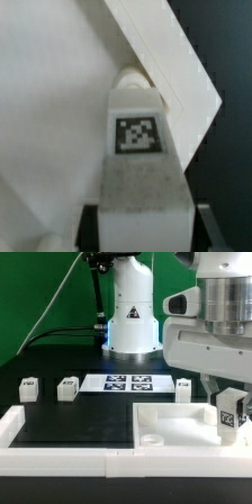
The range from the camera to the spot at <215, 95> is 12.8 cm.
Taking depth into account, the spot at <104, 82> and the spot at <81, 183> are 5.7 cm apart.
From the viewpoint of this photo, the spot at <104, 82> is 15.0 cm away.
The camera sees the spot at <81, 183> at a depth of 16.3 cm.
The camera is separated from the spot at <96, 127> by 15.6 cm.
From the viewpoint of this photo, the spot at <64, 17> is 14.1 cm away.
Seen from the camera, the spot at <243, 51> lies at a depth of 15.2 cm.
